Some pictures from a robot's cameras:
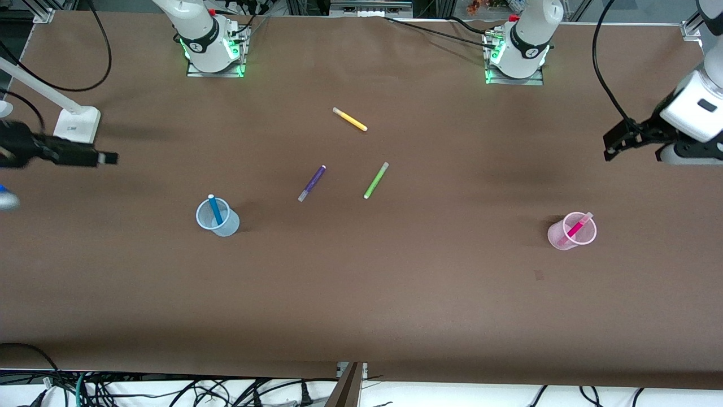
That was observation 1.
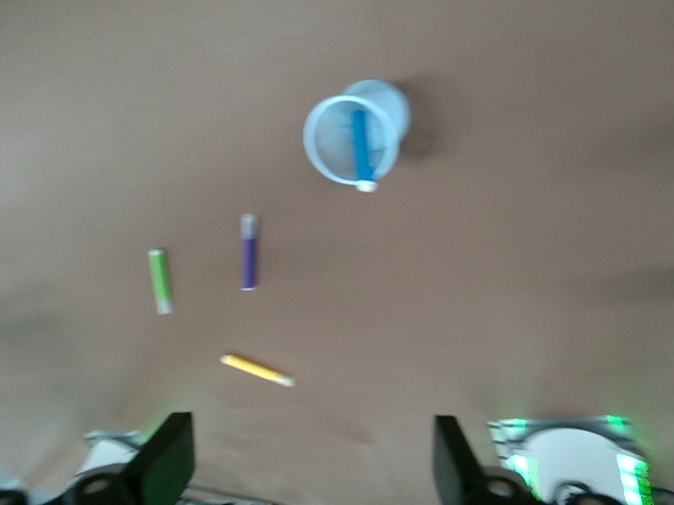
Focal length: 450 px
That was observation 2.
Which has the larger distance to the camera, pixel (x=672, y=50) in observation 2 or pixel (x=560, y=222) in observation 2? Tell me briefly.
The farther one is pixel (x=560, y=222) in observation 2.

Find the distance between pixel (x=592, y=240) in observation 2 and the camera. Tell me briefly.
About 52.2cm.

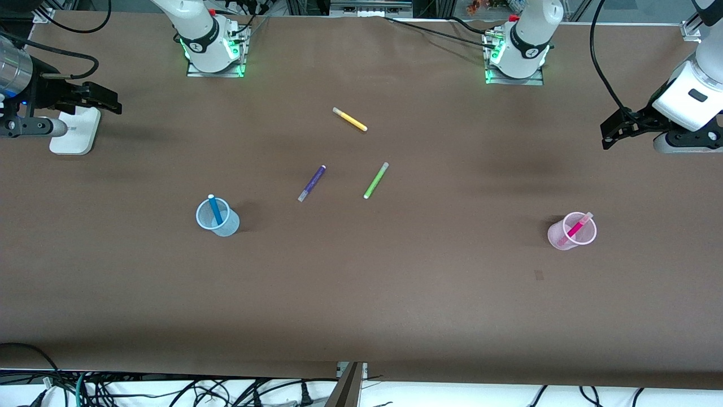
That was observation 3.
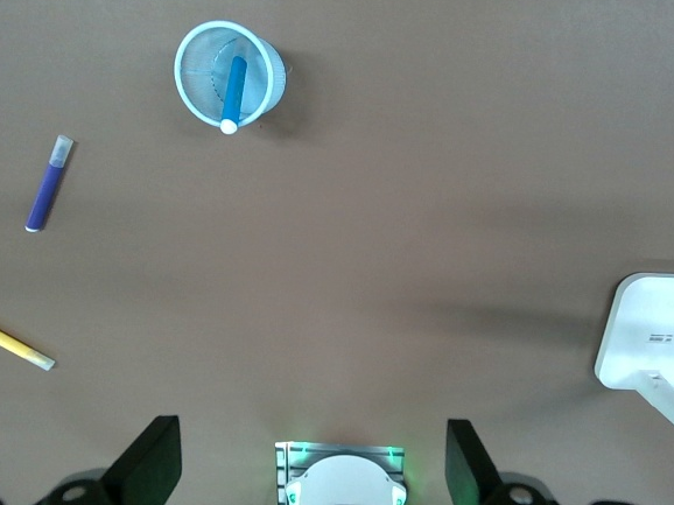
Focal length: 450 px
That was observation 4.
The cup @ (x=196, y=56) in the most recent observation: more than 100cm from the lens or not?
no

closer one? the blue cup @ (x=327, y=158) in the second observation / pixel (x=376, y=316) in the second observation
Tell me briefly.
Closer: the blue cup @ (x=327, y=158) in the second observation

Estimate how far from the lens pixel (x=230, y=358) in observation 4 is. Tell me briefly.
The camera is 63.4cm from pixel (x=230, y=358) in observation 4.

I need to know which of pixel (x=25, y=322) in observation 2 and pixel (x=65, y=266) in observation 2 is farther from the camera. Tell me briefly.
Probably pixel (x=25, y=322) in observation 2.

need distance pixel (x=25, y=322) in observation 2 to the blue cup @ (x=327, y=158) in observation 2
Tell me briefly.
My estimate is 86.2cm.

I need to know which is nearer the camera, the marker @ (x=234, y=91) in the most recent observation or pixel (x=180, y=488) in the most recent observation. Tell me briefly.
It's the marker @ (x=234, y=91) in the most recent observation.

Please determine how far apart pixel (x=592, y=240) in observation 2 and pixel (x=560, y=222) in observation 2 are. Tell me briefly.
Somewhere around 4.5cm.

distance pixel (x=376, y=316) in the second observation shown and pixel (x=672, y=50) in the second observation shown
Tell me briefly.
It comes to 46.4cm.

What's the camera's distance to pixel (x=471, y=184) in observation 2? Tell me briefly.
Somewhere near 53.3cm.

